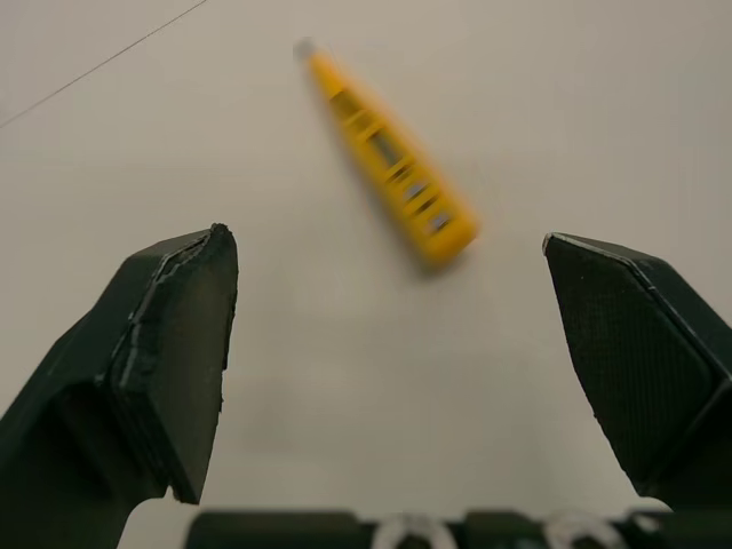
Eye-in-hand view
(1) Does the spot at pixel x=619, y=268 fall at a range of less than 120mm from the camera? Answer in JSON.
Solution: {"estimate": true}
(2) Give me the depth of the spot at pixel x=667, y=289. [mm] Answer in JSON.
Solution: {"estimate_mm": 65}
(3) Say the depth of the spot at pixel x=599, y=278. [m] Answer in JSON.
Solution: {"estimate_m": 0.077}
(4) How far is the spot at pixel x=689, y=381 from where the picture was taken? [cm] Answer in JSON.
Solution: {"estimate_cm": 5.8}
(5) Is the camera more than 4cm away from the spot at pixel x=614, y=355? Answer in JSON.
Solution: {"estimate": true}
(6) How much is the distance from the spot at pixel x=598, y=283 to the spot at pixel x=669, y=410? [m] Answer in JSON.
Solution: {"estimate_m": 0.024}
